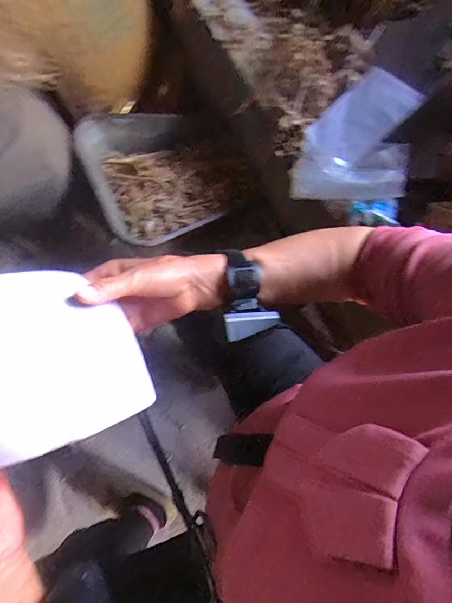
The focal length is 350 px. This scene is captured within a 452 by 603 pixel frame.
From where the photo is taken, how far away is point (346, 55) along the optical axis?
80.7 centimetres

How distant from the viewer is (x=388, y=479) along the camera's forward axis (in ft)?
0.635

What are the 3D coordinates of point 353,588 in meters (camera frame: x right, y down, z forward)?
(0.065, 0.147, 0.181)

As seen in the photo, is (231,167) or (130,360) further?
(231,167)

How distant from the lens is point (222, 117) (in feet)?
3.265

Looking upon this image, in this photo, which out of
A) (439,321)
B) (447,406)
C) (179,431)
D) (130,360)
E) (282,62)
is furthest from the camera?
(179,431)

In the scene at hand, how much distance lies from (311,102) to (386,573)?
0.846 meters

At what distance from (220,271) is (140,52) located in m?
0.961

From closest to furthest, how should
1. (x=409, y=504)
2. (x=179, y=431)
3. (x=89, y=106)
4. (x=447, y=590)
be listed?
(x=447, y=590) → (x=409, y=504) → (x=179, y=431) → (x=89, y=106)

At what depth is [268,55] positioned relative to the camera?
0.978 metres

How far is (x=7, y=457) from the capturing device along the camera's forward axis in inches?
10.20

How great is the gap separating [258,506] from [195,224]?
29.80 inches

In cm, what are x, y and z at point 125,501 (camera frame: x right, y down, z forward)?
(-22.9, 45.5, 80.5)

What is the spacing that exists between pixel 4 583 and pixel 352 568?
0.239 m

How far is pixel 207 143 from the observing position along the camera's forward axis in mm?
1102

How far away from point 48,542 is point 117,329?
731 mm

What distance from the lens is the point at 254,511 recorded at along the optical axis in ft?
0.969

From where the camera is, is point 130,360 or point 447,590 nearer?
point 447,590

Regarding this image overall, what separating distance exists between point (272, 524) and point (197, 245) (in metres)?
0.816

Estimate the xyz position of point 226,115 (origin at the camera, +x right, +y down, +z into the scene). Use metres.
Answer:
(0.002, -0.510, 0.969)

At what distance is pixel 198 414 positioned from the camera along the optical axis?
93.9 cm

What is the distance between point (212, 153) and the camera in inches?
43.92
